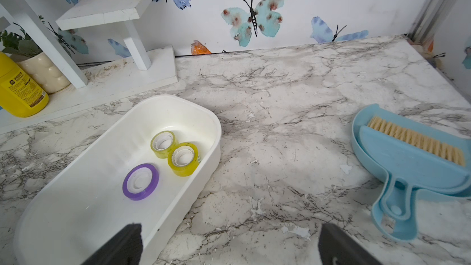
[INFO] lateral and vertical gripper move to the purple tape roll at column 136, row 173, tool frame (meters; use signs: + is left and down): (0.139, 0.101)
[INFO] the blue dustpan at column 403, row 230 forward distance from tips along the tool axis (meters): 0.062
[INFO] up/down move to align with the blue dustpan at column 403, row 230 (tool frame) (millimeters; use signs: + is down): 77
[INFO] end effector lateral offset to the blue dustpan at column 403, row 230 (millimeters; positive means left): -172
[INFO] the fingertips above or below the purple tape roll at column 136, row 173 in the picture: below
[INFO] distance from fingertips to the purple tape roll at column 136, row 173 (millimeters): 242
